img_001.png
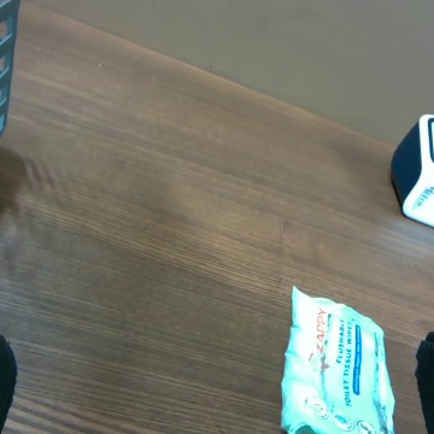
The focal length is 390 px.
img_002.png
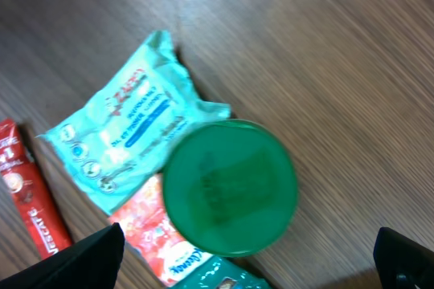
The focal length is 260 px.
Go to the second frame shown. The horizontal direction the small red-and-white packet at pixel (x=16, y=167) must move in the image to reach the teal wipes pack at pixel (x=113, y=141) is right.
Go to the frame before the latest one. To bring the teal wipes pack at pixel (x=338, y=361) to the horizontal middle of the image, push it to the left.
